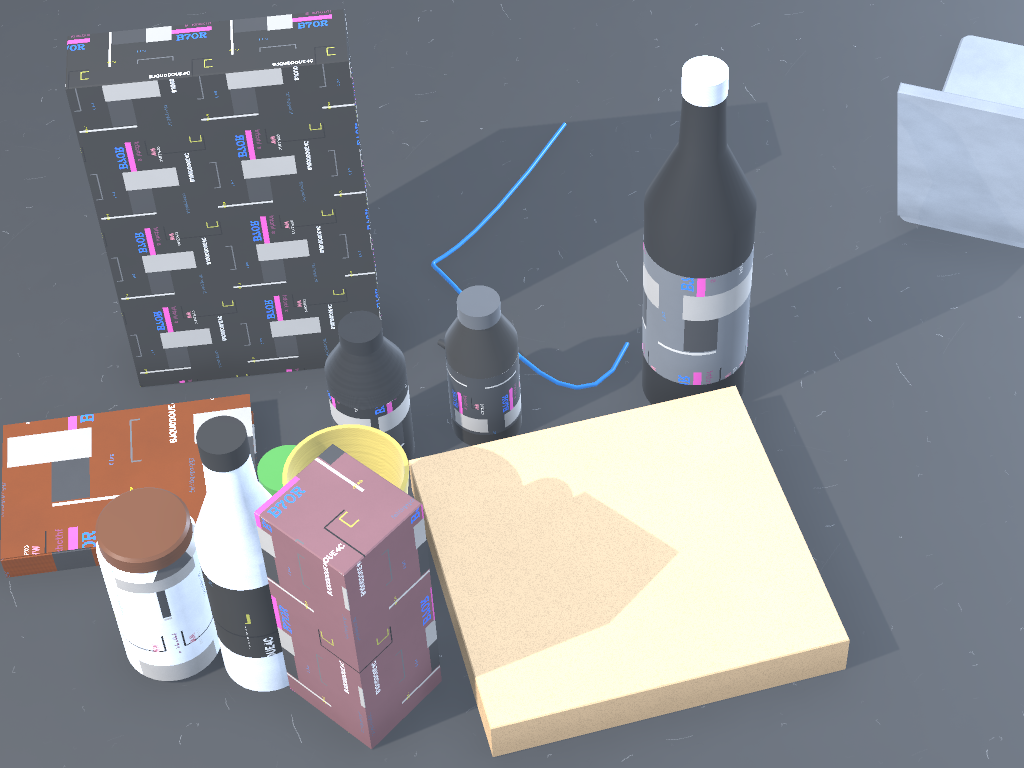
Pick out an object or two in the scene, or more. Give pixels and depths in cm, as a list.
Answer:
- box [623, 570]: 145.7 cm
- bottle [697, 250]: 145.4 cm

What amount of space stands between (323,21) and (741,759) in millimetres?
555

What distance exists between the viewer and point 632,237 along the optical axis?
1.71m

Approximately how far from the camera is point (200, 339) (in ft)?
5.23

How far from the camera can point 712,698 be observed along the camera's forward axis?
142.3 centimetres

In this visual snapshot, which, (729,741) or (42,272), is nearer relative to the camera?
(729,741)

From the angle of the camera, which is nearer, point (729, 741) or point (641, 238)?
point (729, 741)

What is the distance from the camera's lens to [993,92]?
5.876 ft

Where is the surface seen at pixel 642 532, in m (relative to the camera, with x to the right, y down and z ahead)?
(0.089, 0.101, 1.478)

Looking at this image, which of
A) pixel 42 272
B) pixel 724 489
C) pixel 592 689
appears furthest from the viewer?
pixel 42 272

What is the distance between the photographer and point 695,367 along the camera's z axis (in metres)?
1.54

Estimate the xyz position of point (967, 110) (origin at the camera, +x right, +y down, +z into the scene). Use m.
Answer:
(0.316, -0.190, 1.510)

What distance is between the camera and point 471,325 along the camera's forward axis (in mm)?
1495

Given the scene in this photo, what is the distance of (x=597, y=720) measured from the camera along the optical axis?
4.613ft

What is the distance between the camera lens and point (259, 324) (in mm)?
1590

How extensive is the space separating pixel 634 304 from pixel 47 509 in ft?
1.53

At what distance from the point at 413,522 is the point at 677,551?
23.7 cm

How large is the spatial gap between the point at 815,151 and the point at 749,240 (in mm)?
323
